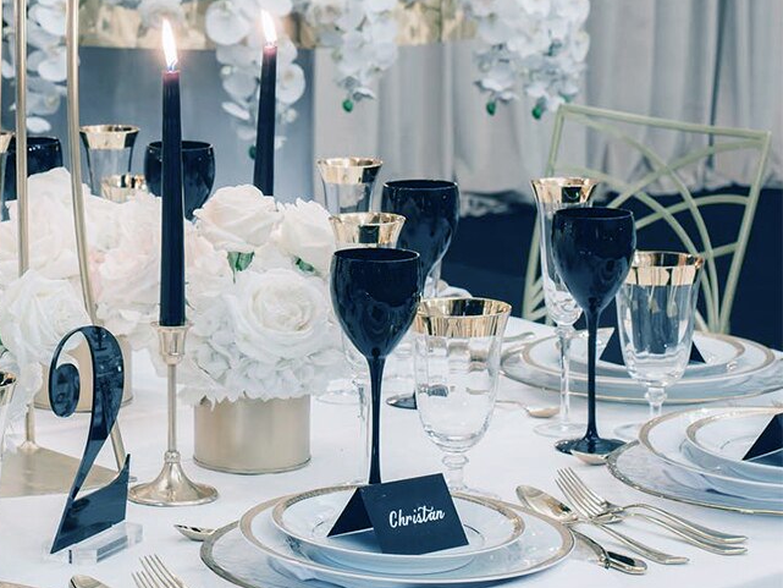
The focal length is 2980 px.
To pick up the black taper candle at (172, 196), how wide is it across?
0.02 m.
Which has more distance from the camera: the gold-rimmed glass goblet at (555, 285) or the white dinner plate at (365, 548)?
The gold-rimmed glass goblet.
The black taper candle at (172, 196) — real length?
0.24 m.
